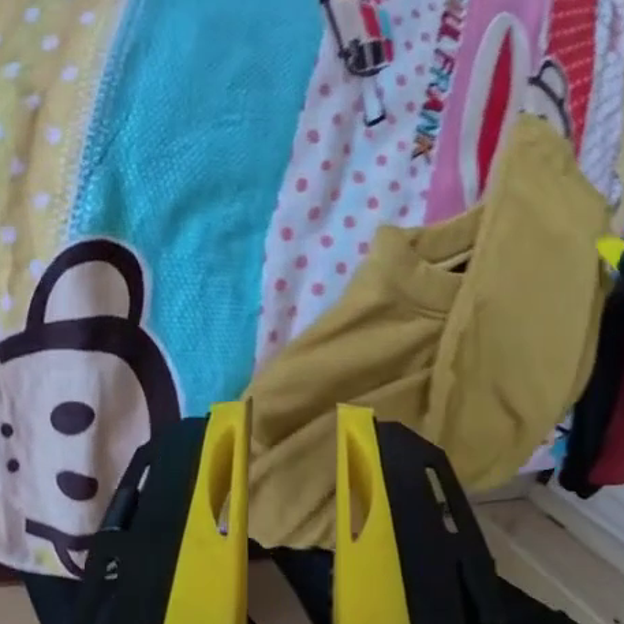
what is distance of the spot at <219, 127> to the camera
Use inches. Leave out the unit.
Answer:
7.6
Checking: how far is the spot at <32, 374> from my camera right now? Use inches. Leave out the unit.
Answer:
6.2
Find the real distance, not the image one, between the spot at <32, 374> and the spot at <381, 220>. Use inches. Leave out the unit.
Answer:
8.9
